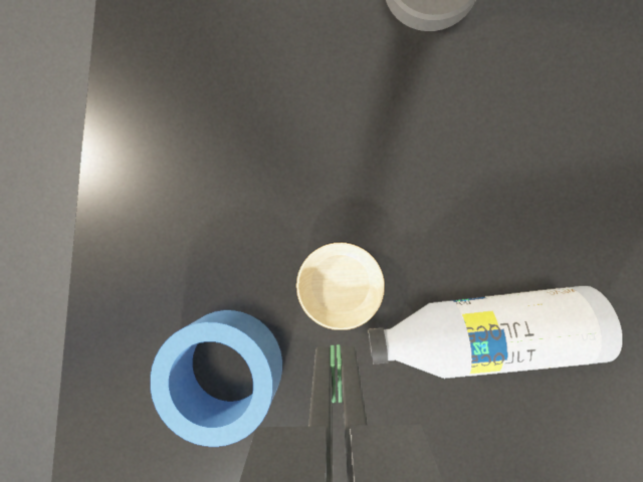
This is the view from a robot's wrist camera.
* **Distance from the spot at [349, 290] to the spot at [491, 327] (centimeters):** 12.7 cm
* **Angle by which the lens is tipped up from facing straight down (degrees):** 4°
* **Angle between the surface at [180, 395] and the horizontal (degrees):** 90°
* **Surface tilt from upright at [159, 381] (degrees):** 90°
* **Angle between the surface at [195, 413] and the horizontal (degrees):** 90°
